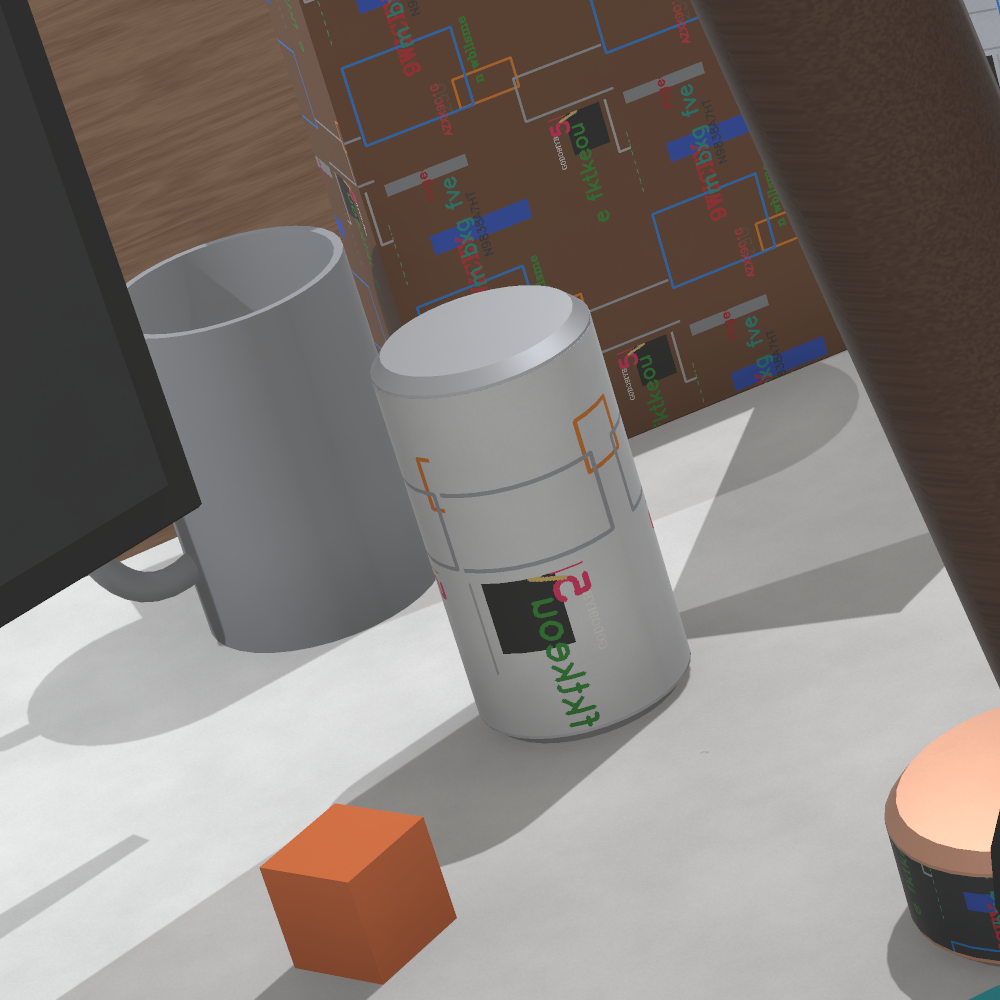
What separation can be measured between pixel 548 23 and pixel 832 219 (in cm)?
58.5

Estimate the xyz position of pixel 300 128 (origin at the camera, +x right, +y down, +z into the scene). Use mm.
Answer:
(-160, -297, 3255)

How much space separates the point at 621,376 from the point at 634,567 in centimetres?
20.0

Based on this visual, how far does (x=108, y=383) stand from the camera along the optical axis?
46.31 inches

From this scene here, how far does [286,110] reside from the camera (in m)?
3.25

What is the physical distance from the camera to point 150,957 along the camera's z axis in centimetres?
115.1

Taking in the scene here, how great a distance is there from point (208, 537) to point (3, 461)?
149 millimetres

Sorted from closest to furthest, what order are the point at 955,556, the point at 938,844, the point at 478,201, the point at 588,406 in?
the point at 955,556 → the point at 938,844 → the point at 588,406 → the point at 478,201

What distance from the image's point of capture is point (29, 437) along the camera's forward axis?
116.2 cm

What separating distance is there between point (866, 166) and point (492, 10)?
23.21 inches

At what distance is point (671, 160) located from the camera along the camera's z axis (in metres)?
1.35

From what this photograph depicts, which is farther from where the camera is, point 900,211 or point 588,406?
point 588,406

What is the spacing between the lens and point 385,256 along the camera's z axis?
1.33 meters

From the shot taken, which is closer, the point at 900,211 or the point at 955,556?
the point at 900,211

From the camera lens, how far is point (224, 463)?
1278mm

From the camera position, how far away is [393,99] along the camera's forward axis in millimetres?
1315

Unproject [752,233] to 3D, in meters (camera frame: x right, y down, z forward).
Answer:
(0.085, -0.090, 1.370)
